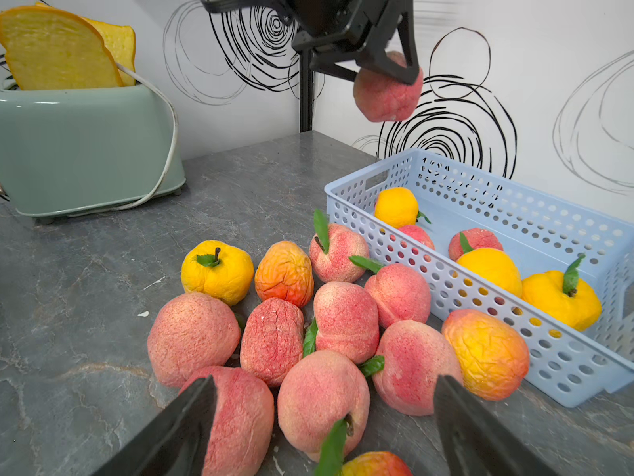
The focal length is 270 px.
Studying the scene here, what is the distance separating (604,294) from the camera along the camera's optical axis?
320 millimetres

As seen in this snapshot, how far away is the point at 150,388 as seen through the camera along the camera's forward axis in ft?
0.796

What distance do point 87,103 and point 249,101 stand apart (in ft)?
1.390

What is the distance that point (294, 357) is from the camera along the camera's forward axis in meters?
0.229

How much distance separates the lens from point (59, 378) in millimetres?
247

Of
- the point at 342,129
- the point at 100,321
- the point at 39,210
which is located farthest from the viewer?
the point at 342,129

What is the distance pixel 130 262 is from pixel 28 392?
0.155 meters

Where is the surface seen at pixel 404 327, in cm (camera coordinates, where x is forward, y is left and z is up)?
(22.3, -7.4, -7.0)

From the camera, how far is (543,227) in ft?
1.293

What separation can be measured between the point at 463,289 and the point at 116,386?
0.337m

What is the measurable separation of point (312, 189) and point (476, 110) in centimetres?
36.0

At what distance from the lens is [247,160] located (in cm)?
62.7

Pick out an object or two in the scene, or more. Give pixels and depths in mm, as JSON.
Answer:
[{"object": "mint green toaster", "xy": [68, 144], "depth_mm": 371}, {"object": "basket", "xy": [570, 362], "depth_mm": 217}]

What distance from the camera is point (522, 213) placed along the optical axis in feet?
1.336

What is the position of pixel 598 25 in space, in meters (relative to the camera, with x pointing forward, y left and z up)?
(0.374, -0.412, 0.289)

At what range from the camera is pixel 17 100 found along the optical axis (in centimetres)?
33.2

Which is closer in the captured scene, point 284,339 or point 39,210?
point 284,339

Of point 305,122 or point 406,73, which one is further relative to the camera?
point 305,122
